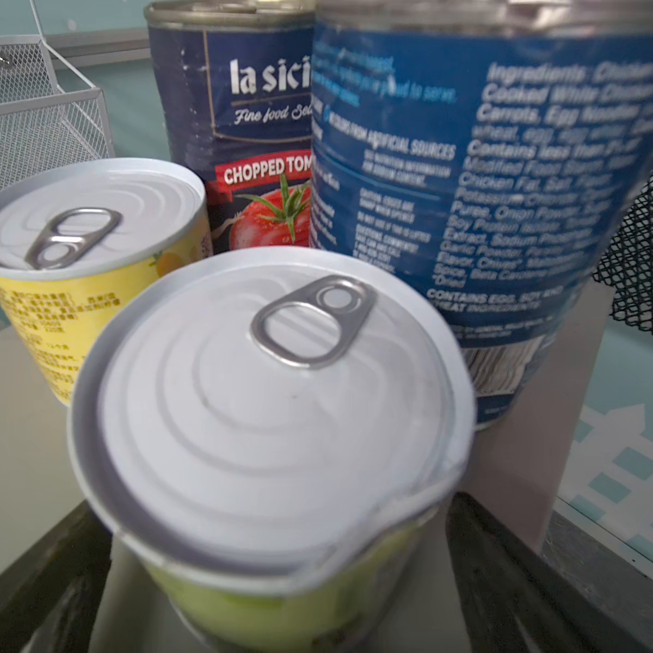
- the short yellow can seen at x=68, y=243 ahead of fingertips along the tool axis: 4.5 cm.
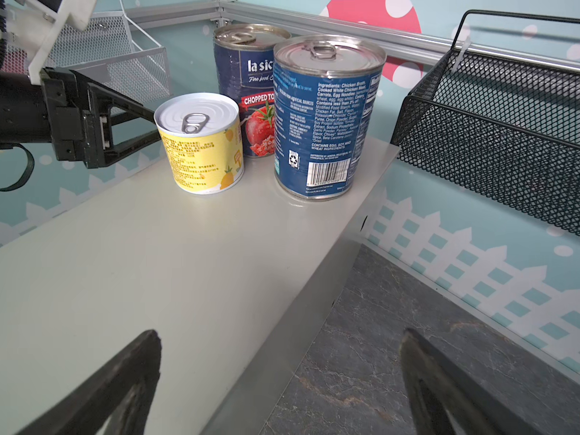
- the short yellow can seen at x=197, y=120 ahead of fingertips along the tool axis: 16.6 cm.
